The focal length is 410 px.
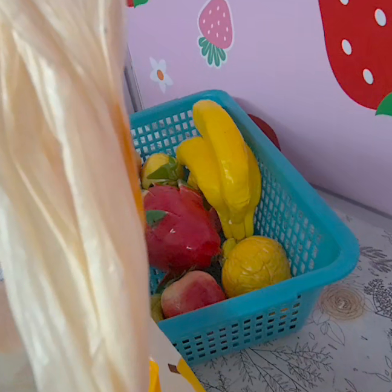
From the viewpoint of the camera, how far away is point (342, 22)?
45.1 cm

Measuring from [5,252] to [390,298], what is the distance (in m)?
0.418

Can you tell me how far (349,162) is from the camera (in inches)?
20.79

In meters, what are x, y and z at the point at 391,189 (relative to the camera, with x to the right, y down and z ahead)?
(0.216, -0.007, 0.505)

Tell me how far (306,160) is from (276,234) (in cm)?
16.9

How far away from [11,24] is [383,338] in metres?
0.403

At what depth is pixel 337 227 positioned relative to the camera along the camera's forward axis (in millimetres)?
349

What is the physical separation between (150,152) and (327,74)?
245 millimetres

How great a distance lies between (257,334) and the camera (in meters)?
0.374

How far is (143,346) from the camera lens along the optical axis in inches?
2.81

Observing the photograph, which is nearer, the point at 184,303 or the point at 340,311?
the point at 184,303

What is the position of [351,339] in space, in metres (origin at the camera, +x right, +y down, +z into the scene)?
(0.135, 0.121, 0.391)

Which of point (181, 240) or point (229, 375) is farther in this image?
point (181, 240)

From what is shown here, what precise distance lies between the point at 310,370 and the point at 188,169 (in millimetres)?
224

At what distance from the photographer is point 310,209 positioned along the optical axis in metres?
0.375

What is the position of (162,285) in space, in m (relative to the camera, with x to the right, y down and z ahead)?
(-0.038, 0.090, 0.435)

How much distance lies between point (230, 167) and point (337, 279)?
0.146 metres

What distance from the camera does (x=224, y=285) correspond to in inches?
16.07

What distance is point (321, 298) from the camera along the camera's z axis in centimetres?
42.7

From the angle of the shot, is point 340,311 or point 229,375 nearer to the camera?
point 229,375

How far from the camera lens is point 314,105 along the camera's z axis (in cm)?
52.7
